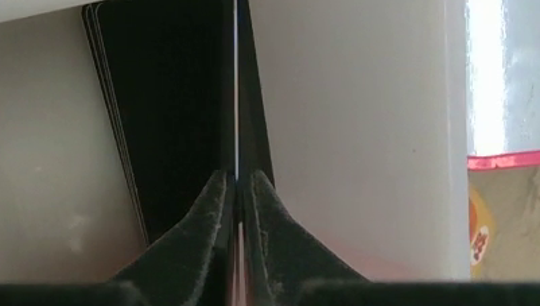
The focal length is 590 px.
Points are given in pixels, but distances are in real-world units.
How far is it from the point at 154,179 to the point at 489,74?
120mm

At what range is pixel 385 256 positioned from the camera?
0.18 meters

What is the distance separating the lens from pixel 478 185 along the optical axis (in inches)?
12.98

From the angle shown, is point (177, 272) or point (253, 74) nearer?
point (177, 272)

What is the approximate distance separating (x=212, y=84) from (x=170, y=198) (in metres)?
0.04

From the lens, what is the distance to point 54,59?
157mm

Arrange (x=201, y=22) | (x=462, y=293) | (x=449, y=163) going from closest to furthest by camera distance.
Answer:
(x=462, y=293) → (x=449, y=163) → (x=201, y=22)

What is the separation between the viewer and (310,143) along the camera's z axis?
0.619 ft

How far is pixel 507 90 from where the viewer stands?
206mm

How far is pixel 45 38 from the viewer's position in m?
0.15

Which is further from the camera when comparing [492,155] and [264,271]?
[492,155]

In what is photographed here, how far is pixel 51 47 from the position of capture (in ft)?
0.51

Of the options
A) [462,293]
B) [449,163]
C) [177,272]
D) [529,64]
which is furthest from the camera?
[529,64]

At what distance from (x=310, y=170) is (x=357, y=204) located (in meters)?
0.02

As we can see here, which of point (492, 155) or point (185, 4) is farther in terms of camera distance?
point (492, 155)

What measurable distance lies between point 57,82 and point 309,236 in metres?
0.10

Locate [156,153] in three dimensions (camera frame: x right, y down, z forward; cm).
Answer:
(-3.5, 0.0, 18.0)

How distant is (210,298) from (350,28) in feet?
0.34

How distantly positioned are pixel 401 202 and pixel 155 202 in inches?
2.97

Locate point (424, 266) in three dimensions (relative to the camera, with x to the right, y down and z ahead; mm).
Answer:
(44, 32, 170)

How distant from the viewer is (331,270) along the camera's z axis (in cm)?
8.6

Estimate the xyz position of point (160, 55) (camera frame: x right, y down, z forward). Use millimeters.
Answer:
(-33, -29, 172)

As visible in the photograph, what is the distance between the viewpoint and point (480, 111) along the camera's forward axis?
0.21 meters
